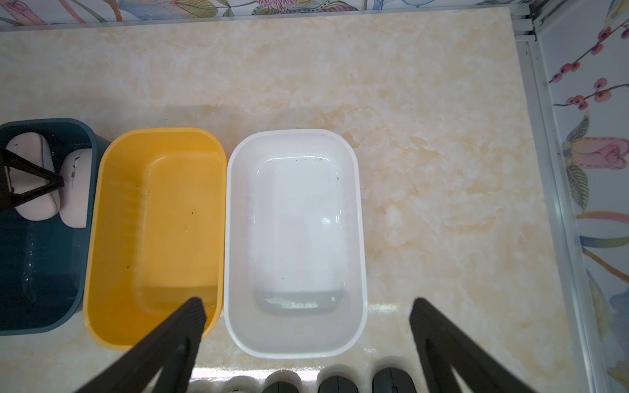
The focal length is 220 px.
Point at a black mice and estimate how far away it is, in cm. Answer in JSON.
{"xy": [391, 380], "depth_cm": 27.7}
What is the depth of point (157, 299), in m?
0.311
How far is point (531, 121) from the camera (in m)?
0.358
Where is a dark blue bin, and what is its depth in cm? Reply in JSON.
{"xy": [49, 266], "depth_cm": 31.9}
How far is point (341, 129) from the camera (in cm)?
34.6
